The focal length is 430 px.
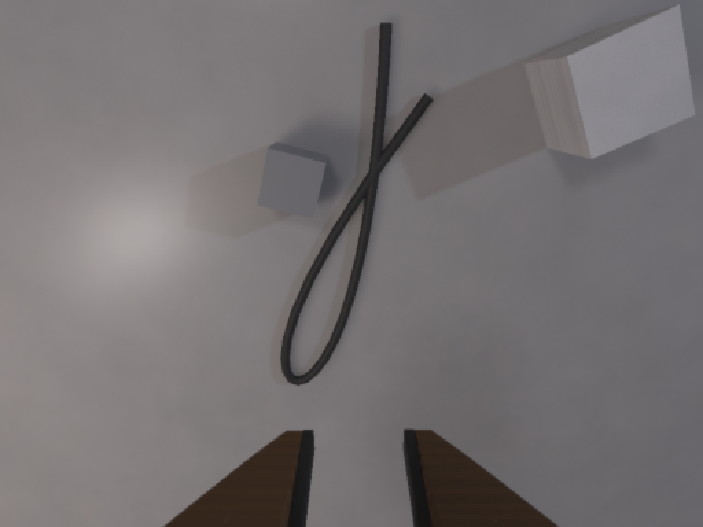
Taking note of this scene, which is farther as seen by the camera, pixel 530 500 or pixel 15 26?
pixel 530 500

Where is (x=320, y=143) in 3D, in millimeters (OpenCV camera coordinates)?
(-17, -65, 233)

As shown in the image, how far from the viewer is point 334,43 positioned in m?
0.215

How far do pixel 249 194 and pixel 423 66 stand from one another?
4.54 inches

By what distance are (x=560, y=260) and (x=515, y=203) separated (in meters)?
0.048

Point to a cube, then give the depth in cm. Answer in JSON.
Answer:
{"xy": [613, 84], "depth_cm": 18.2}

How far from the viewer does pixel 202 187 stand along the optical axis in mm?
241

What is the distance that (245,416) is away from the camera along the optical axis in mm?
299

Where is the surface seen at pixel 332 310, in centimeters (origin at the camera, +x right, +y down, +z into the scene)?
(-1.2, 3.0, 27.0)

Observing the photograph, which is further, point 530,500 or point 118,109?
point 530,500

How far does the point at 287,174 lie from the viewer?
8.28 inches

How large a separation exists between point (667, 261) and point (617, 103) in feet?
0.424

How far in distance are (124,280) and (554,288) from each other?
0.264 m

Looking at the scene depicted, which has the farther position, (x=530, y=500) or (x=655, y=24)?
(x=530, y=500)

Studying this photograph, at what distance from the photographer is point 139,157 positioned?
234 mm

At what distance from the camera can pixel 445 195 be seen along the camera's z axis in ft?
0.803

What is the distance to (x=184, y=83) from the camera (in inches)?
8.70

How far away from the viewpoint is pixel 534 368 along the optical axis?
28.9 centimetres
